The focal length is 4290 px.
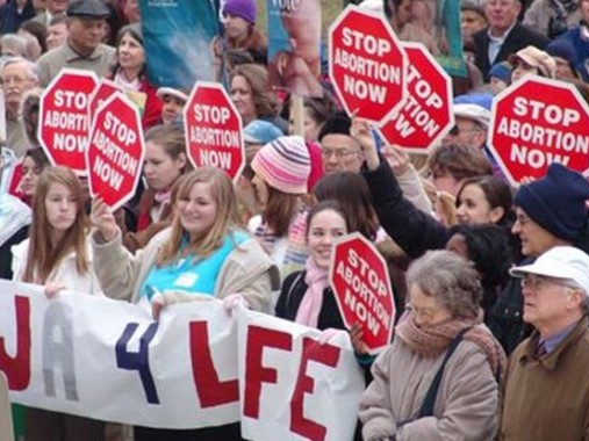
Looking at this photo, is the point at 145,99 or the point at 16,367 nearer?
the point at 16,367

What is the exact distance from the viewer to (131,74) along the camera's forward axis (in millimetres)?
29069

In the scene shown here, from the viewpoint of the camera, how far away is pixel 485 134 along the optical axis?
78.4ft

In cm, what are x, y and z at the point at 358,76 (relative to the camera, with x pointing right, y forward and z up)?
(31, 2072, 70)

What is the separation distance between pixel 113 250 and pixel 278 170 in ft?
3.90

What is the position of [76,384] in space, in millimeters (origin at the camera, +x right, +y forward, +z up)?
(-1070, 21006, -806)

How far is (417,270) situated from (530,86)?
299 cm

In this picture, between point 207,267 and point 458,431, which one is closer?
point 458,431

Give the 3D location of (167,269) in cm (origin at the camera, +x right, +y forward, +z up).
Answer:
(-59, 2004, -23)

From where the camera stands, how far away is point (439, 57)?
2428 centimetres

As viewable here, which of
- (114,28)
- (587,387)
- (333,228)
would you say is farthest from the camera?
(114,28)

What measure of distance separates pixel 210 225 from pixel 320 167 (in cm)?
347

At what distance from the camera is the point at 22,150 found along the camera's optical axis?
29.0 metres

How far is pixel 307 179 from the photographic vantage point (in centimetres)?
2165

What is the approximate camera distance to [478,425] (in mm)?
16461

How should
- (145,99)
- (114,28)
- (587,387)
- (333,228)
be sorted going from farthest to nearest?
1. (114,28)
2. (145,99)
3. (333,228)
4. (587,387)

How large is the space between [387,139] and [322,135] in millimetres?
3143

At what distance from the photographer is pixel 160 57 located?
25.2 metres

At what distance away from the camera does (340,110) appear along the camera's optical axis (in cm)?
2515

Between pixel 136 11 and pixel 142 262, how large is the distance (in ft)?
48.2

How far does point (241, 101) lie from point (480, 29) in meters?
6.10

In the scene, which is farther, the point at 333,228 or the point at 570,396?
the point at 333,228

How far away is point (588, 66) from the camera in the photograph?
95.3ft
